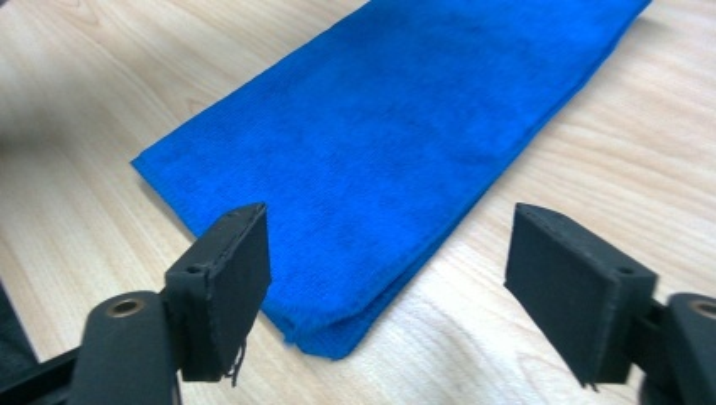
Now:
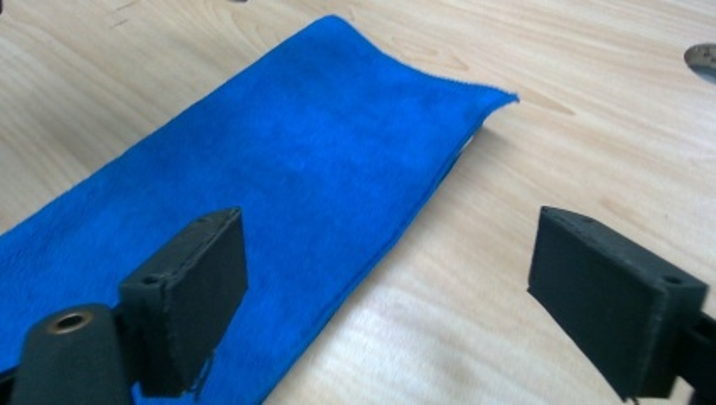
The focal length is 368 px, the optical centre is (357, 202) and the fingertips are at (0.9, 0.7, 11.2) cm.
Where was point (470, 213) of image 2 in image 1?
[638, 78]
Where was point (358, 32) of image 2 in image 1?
out of view
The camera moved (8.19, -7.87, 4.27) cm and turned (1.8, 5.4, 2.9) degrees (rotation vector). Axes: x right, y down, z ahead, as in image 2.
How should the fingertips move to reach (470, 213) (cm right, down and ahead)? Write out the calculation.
Same point in image 1: (638, 78)
Lens distortion: small
Without the rotation = (638, 78) rotated by (-1.8, -5.4, -2.9) degrees = (579, 86)
Shift in y = 86 - 213 = -127 px
Pixels from centre = 86 - 202 = -116 px
Depth = (focal length * move down - pixels from centre * move ahead) / shift = (368 * (-7.87) - (-116) * 4.27) / (-127) = (-2896.16 - (-495.32)) / (-127) = -2400.84 / (-127) = 18.9 cm
Right of the camera = (x - centre x) * depth / focal length = (470 - 357) * 18.9 / 368 = 5.8 cm
Down from the camera = (y - centre y) * depth / focal length = (213 - 202) * 18.9 / 368 = 0.6 cm
Offset = (right, down, depth) - fingertips = (5.8, 0.6, 18.9) - (0.9, 0.7, 11.2) = (4.9, -0.1, 7.7) cm
If I closed now, would that point be between the fingertips? no
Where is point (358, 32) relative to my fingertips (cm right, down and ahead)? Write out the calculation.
Same point in image 1: out of view, so can't triangulate
Depth by eye ~ 25.0 cm
Right of the camera = (x - centre x) * depth / focal length = (358 - 357) * 25.0 / 368 = 0.1 cm
Down from the camera = (y - centre y) * depth / focal length = (32 - 202) * 25.0 / 368 = -11.5 cm
Offset = (right, down, depth) - fingertips = (0.1, -11.5, 25.0) - (0.9, 0.7, 11.2) = (-0.8, -12.2, 13.8) cm
If I closed now, would that point be between the fingertips? no
